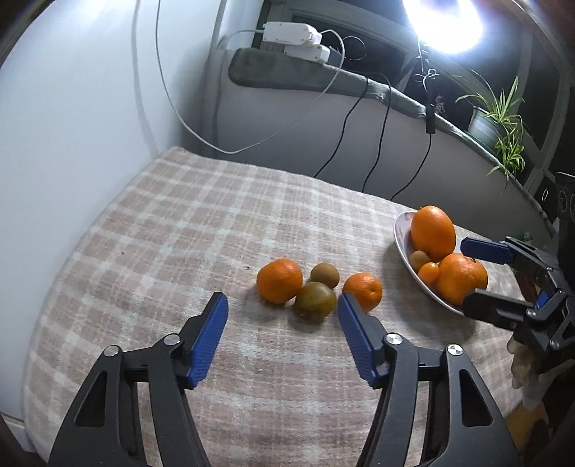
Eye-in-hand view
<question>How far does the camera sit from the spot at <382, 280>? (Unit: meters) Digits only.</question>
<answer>0.229</answer>
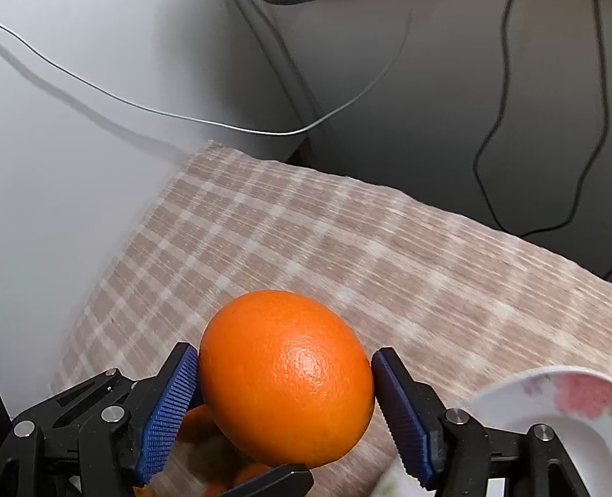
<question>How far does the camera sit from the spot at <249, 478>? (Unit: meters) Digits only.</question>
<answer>0.145</answer>
